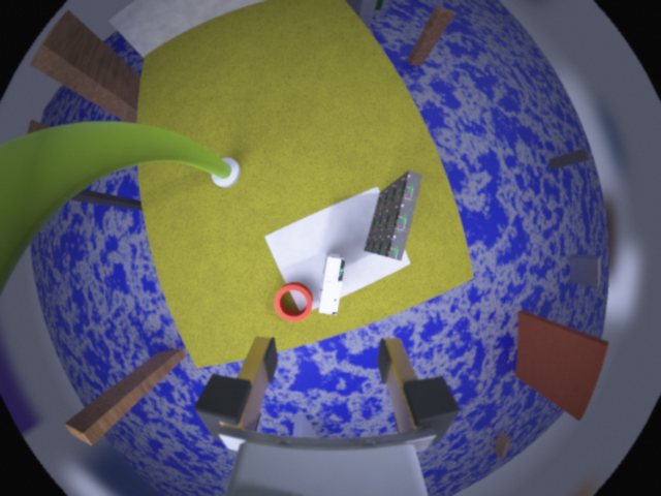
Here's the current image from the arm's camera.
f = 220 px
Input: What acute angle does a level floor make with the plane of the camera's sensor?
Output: ~4°
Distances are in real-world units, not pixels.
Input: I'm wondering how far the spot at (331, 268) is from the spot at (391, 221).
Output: ~16 centimetres
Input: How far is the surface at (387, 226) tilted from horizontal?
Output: ~90°
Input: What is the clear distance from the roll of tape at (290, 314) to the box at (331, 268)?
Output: ~2 centimetres
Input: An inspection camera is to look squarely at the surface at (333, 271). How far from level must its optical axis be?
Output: ~90°
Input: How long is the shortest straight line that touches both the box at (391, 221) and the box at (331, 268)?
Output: ~7 centimetres
